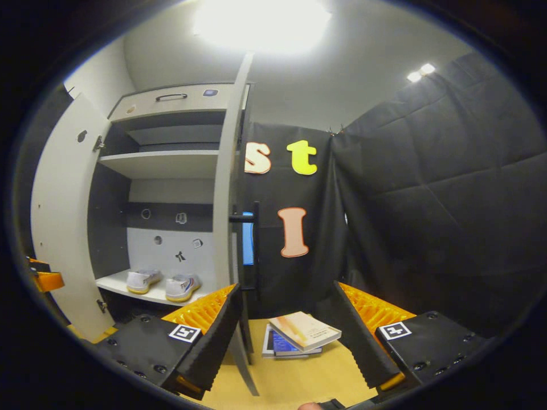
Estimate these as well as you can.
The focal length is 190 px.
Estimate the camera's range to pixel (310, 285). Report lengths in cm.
98.9 cm from the camera.

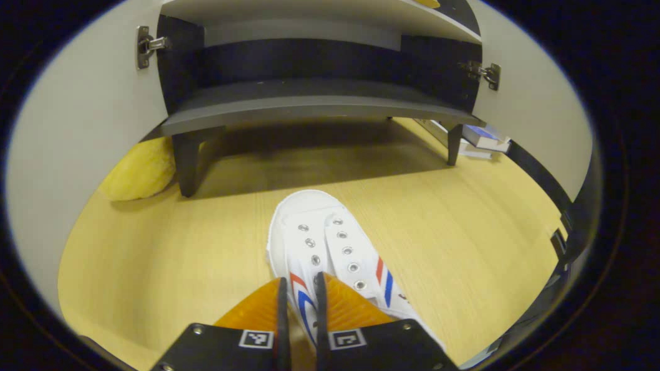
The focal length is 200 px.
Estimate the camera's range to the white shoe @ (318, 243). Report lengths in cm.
15.7 cm from the camera.

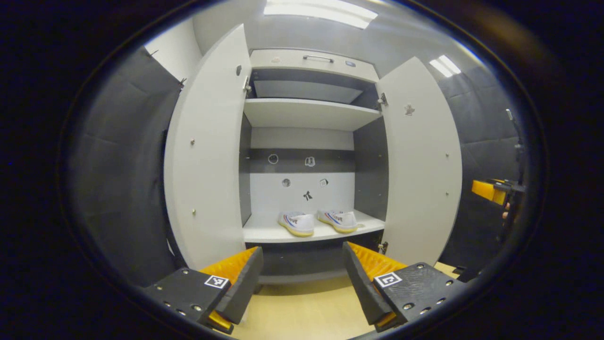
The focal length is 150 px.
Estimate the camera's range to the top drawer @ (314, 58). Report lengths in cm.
43.6 cm from the camera.

